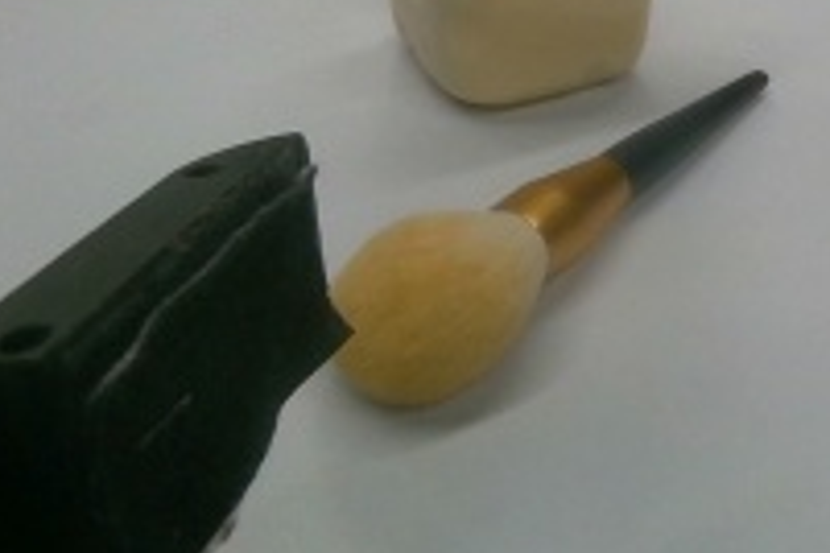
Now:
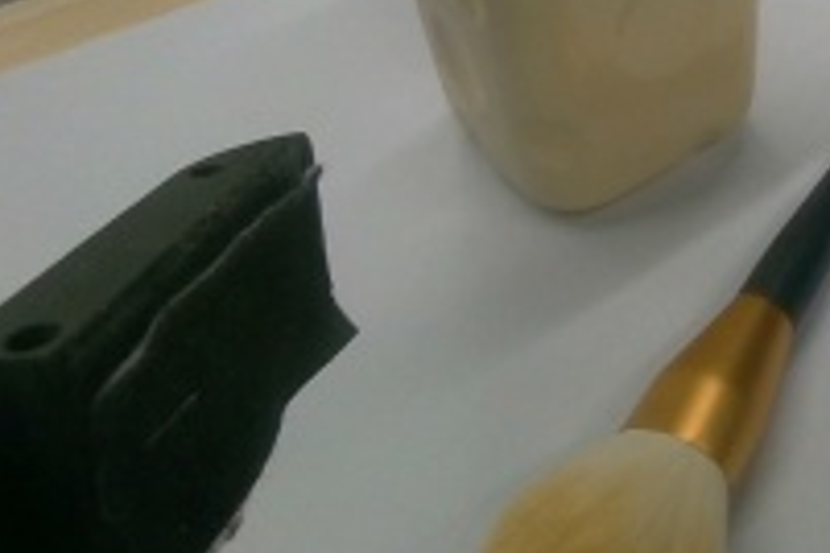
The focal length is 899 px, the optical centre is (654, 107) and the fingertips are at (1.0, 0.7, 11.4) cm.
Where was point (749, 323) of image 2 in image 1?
[597, 170]
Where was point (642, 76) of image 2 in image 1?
out of view
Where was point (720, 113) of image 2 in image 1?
[612, 54]
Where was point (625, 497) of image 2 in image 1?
[463, 226]
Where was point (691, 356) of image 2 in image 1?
[547, 179]
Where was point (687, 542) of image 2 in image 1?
[505, 263]
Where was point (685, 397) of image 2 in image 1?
[534, 196]
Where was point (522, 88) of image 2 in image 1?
out of view
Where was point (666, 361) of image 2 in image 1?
[528, 180]
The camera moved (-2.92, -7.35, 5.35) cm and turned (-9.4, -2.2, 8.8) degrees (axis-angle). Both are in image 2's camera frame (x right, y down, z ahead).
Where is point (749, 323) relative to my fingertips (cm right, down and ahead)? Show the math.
Same point in image 1: (597, 170)
Lens distortion: small
Corrected for the turn = (597, 170) rotated by (9.4, 2.2, -8.8) degrees = (630, 28)
Shift in y = 28 − 323 = -295 px
Pixels from centre = 28 − 107 = -79 px
Depth = (focal length × move down − pixels from centre × move ahead) ÷ shift = (899 × (-7.35) − (-79) × 5.35) ÷ (-295) = (-6607.65 − (-422.65)) ÷ (-295) = -6185 ÷ (-295) = 21.0 cm
Right of the camera = (x − centre x) × depth ÷ focal length = (749 − 654) × 21.0 ÷ 899 = 2.2 cm
Down from the camera = (y − centre y) × depth ÷ focal length = (323 − 107) × 21.0 ÷ 899 = 5.0 cm
Offset = (right, down, depth) − fingertips = (2.2, 5.0, 21.0) − (1.0, 0.7, 11.4) = (1.2, 4.3, 9.6) cm
Between the fingers? no
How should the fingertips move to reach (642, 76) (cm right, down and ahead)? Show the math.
Same point in image 1: out of view, so can't triangulate
Depth by eye ≈ 23.9 cm
Right of the camera = (x − centre x) × depth ÷ focal length = (642 − 654) × 23.9 ÷ 899 = -0.3 cm
Down from the camera = (y − centre y) × depth ÷ focal length = (76 − 107) × 23.9 ÷ 899 = -0.8 cm
Offset = (right, down, depth) − fingertips = (-0.3, -0.8, 23.9) − (1.0, 0.7, 11.4) = (-1.3, -1.5, 12.5) cm
Between the fingers? no
